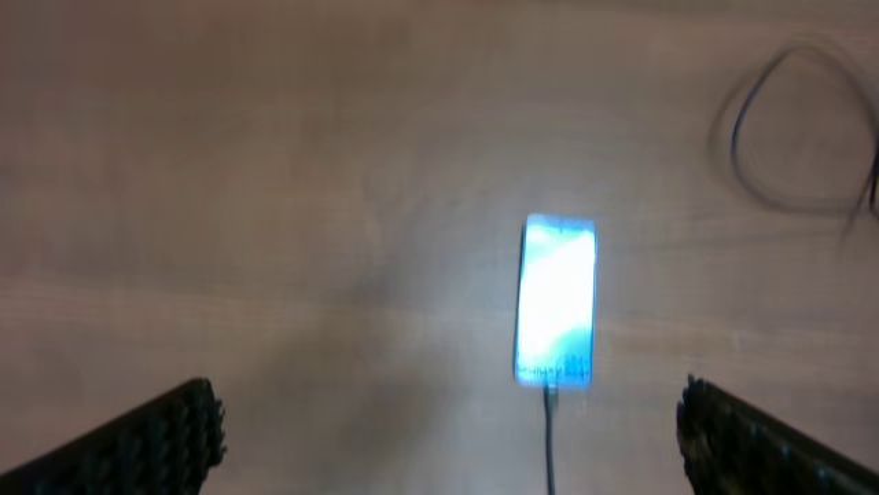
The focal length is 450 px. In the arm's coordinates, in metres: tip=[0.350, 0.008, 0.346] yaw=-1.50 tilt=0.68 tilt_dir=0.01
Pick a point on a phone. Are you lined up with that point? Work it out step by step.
Phone: at (559, 239)
Where the gripper would land if lowered straight down: (421, 361)
Error right in the image ~ 0.139 m
Error up in the image ~ 0.121 m
Image right, in the arm's axes = (cos(yaw), sin(yaw)) = (cos(-1.50), sin(-1.50)) = (0.071, -0.997)
Image up, in the arm's axes = (-sin(yaw), cos(yaw)) = (0.997, 0.071)
Move = error right * image right + error up * image up = 0.139 * (0.071, -0.997) + 0.121 * (0.997, 0.071) = (0.131, -0.130) m
Goal = tip + move = (0.350, 0.008) + (0.131, -0.130) = (0.481, -0.122) m
Distance to move = sqrt(0.131**2 + (-0.130)**2) = 0.185 m
Lined up (within 0.02 m)? 0.185 >= 0.02, so no
